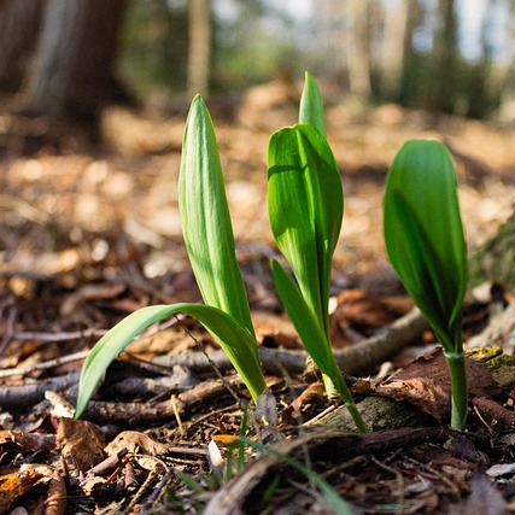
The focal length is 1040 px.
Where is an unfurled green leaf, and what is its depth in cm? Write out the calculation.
Position in the image: (431, 249)
Edge pixels: (411, 142), (462, 427)
Apparent size = √((462 - 411)² + (427 - 142)²) = 290 px
Physical size ≈ 11.1 cm
Depth = focal length × physical size / apparent size = 1040 × 11.1 / 290 = 39.8 cm
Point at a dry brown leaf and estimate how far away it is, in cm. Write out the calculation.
Position in the image: (431, 384)
Edge pixels: (353, 386), (495, 381)
Apparent size = √((495 - 353)² + (386 - 381)²) = 142 px
Physical size ≈ 6.3 cm
Depth = focal length × physical size / apparent size = 1040 × 6.3 / 142 = 46.1 cm
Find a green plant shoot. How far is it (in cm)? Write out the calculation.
Position in the image: (205, 268)
Edge pixels: (80, 415), (200, 99)
Apparent size = √((200 - 80)² + (415 - 99)²) = 338 px
Physical size ≈ 14.4 cm
Depth = focal length × physical size / apparent size = 1040 × 14.4 / 338 = 44.3 cm
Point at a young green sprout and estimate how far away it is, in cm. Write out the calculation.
Position in the image: (306, 233)
Edge pixels: (306, 74), (360, 431)
Apparent size = √((360 - 306)² + (431 - 74)²) = 361 px
Physical size ≈ 15.2 cm
Depth = focal length × physical size / apparent size = 1040 × 15.2 / 361 = 43.8 cm
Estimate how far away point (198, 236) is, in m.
0.45
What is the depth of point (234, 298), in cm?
45.4
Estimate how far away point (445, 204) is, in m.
0.39
